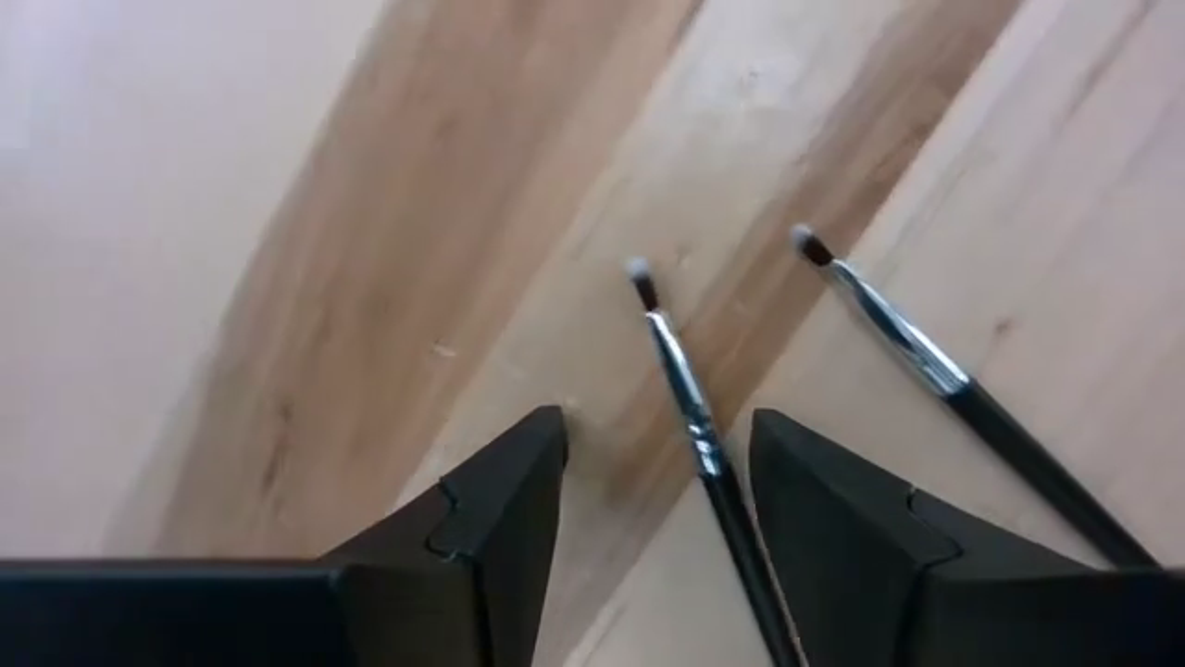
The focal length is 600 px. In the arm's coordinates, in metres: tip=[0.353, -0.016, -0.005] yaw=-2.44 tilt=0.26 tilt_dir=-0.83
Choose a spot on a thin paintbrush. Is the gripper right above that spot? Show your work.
Thin paintbrush: at (948, 380)
Where the gripper would land: (652, 443)
Gap right in the picture ~ 0.044 m
Gap up in the picture ~ 0.014 m
Picture right, in the arm's axes = (cos(yaw), sin(yaw)) = (cos(-2.44), sin(-2.44)) = (-0.764, -0.645)
Picture up, in the arm's axes = (-sin(yaw), cos(yaw)) = (0.645, -0.764)
Move = gap right * picture right + gap up * picture up = 0.044 * (-0.764, -0.645) + 0.014 * (0.645, -0.764) = (-0.025, -0.039) m
New position = tip + move = (0.353, -0.016) + (-0.025, -0.039) = (0.328, -0.055) m
Distance to move = sqrt((-0.025)**2 + (-0.039)**2) = 0.046 m
Lined up (within 0.02 m)? 0.046 >= 0.02, so no
